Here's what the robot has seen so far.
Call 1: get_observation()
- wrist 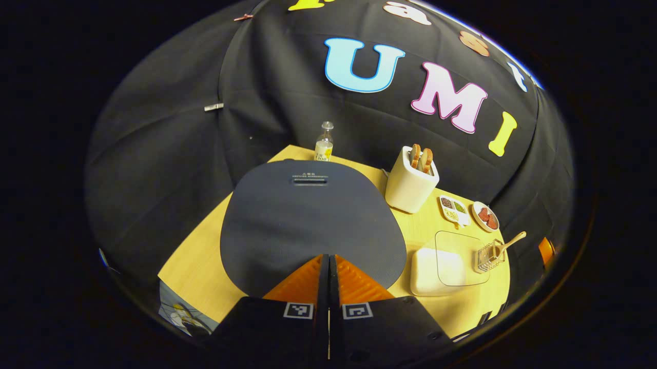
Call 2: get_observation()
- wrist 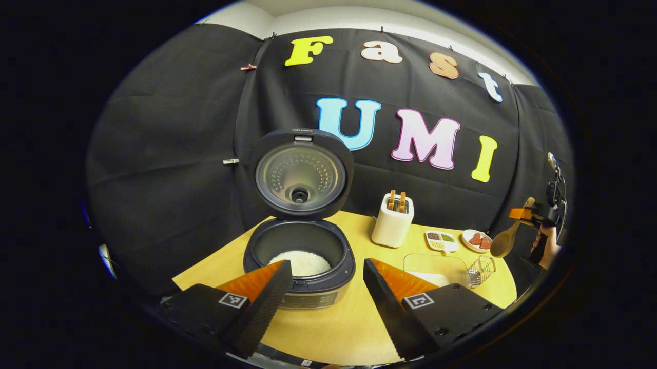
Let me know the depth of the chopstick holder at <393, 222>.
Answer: 50.5 centimetres
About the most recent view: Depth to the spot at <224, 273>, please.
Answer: 33.5 centimetres
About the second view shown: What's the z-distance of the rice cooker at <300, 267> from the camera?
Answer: 37.1 centimetres
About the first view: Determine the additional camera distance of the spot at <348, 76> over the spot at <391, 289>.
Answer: 22.2 centimetres
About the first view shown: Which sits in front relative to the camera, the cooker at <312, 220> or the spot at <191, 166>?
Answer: the cooker at <312, 220>
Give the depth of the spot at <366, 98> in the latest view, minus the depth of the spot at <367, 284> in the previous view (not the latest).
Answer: 59.6 centimetres
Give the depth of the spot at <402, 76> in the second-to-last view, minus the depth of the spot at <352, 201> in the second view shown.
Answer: -37.3 centimetres
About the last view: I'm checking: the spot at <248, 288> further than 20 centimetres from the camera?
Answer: no
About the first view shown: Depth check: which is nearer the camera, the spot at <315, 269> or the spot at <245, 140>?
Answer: the spot at <315, 269>
